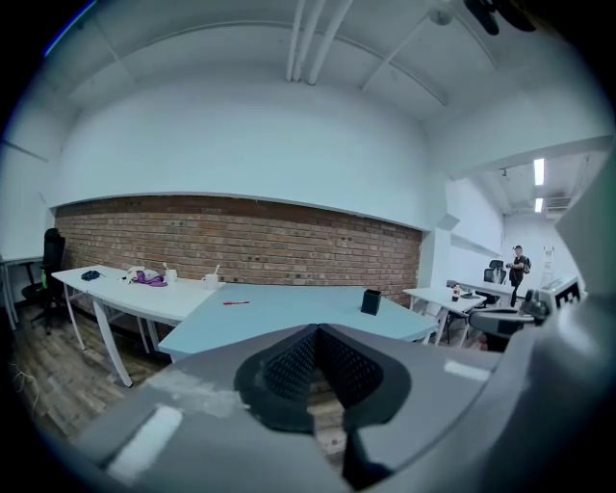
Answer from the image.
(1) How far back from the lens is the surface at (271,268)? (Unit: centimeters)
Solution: 111.4 cm
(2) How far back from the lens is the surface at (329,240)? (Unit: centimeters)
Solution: 122.4 cm
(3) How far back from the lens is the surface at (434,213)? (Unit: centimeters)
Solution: 131.8 cm
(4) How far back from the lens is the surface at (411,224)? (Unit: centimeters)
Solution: 130.1 cm
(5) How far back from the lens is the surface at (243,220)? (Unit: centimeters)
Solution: 104.1 cm
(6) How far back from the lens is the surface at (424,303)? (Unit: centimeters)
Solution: 139.6 cm
